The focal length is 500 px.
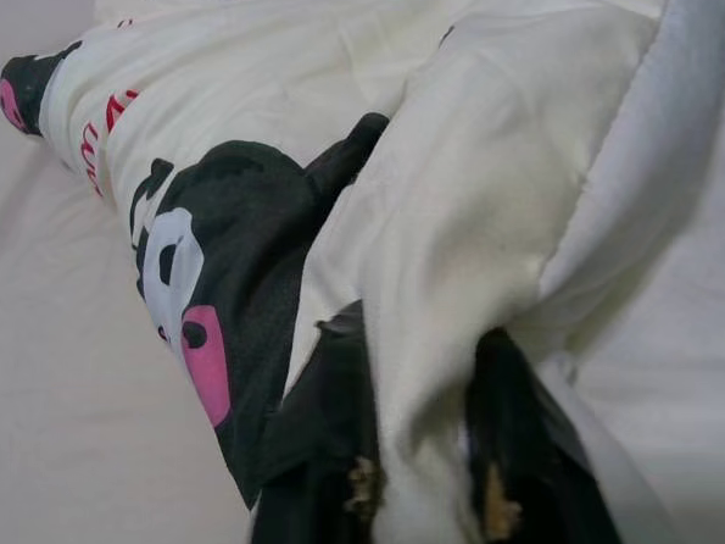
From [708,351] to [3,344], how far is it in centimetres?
38.5

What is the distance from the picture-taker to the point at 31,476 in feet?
0.83

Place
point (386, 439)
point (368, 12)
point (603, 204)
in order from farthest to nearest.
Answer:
point (368, 12) → point (603, 204) → point (386, 439)

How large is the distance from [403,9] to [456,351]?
0.664ft

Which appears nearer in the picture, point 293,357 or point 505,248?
point 505,248

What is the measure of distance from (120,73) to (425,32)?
0.20 metres

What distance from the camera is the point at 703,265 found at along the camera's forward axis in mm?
113

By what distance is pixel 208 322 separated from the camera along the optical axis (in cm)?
15.6

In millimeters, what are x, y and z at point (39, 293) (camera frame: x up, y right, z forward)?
(-15, -234, 358)

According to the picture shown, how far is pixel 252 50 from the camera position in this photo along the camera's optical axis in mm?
262

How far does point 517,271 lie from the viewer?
3.24 inches

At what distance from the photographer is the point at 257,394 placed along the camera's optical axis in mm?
137

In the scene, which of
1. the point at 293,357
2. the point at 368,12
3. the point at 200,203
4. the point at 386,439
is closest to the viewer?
the point at 386,439

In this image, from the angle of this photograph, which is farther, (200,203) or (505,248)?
(200,203)

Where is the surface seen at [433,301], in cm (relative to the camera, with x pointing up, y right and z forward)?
(-0.4, 1.1, 7.5)

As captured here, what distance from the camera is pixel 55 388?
0.29 metres

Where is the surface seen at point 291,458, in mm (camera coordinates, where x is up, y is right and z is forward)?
(-24, -9, 65)

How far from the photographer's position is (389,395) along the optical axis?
7.1cm

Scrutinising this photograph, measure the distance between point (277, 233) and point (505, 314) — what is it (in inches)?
3.59

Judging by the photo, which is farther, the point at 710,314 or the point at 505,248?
the point at 710,314

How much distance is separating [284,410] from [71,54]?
381 millimetres

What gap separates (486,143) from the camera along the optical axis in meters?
0.09

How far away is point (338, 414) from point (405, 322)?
1.7cm
